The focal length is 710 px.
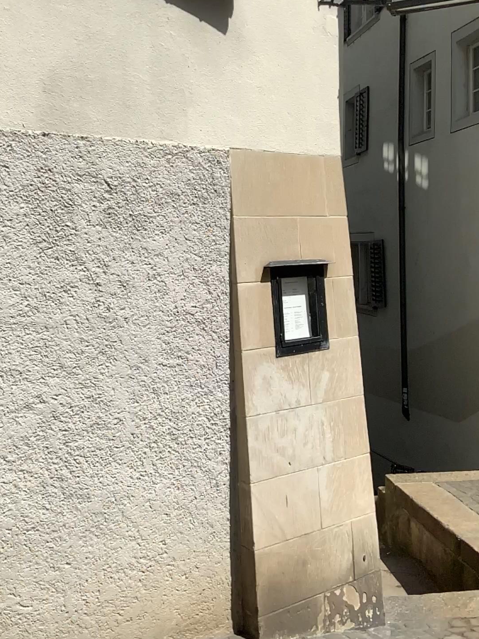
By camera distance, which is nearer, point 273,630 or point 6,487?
point 6,487

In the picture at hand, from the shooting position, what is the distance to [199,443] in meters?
3.16

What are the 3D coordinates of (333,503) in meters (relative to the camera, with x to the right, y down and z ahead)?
(0.46, 0.91, 3.53)

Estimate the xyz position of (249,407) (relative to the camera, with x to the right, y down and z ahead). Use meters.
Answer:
(0.05, 0.39, 3.21)

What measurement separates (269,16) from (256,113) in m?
0.46

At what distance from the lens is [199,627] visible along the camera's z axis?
3.23m

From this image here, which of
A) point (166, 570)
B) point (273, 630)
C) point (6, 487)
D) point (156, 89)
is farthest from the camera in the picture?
point (273, 630)

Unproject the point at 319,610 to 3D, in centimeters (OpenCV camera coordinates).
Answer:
(39, 140, 346)

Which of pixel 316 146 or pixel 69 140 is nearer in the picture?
pixel 69 140

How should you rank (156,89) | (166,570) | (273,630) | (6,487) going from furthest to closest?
(273,630)
(166,570)
(156,89)
(6,487)

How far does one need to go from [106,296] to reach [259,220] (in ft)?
2.76

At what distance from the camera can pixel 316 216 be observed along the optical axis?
3.47 m

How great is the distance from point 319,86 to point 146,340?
1.52m

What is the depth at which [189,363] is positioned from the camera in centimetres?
310

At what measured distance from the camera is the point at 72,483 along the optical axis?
9.12ft

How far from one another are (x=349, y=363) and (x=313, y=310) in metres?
0.33

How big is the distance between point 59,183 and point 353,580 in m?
2.40

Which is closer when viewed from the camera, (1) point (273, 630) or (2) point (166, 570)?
(2) point (166, 570)

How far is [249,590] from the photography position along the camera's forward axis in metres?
3.25

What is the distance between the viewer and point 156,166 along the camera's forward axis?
115 inches

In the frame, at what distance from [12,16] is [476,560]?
4.19m

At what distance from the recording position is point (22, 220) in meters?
2.58

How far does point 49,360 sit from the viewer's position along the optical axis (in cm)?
269
